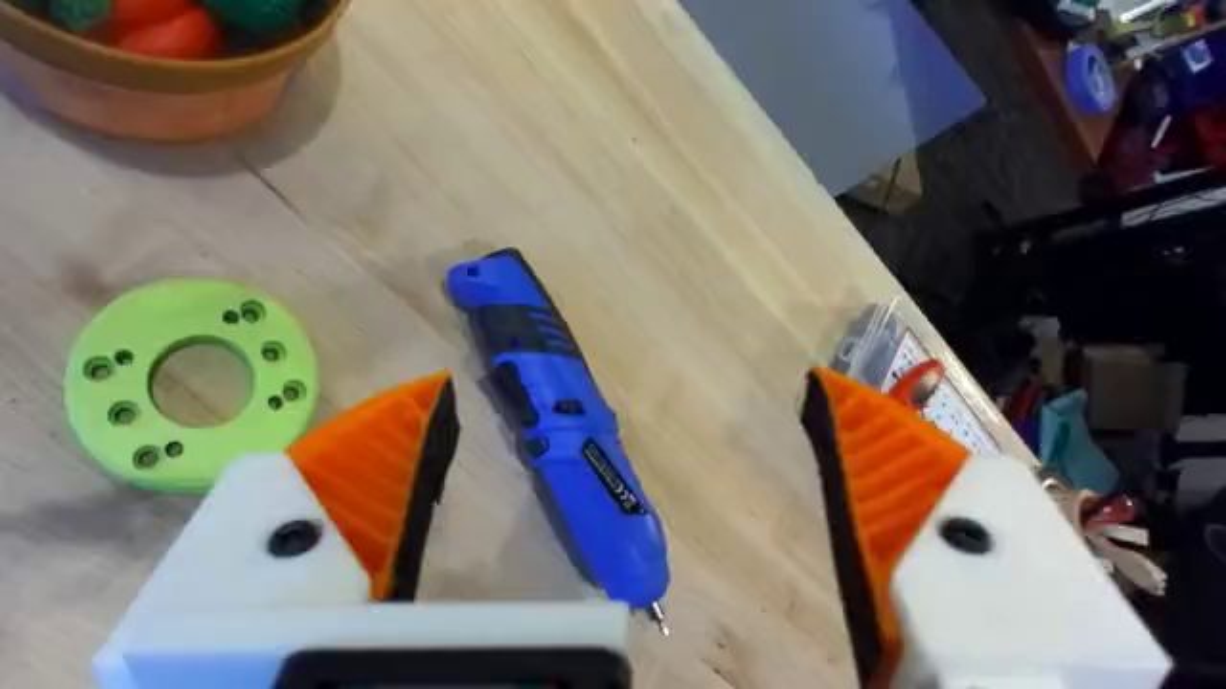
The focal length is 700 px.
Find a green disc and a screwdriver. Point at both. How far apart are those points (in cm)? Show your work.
Green disc: at (182, 374), depth ≈ 29.2 cm
Screwdriver: at (556, 422), depth ≈ 35.0 cm
Difference across the image ≈ 15.3 cm
Depth difference = 35.0 − 29.2 = 5.8 cm
Straight-line distance = √(difference across the image² + depth difference²) = √(15.3² + 5.8²) = 16.4 cm
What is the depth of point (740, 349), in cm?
48.1
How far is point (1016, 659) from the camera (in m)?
0.09
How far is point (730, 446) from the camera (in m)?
0.46
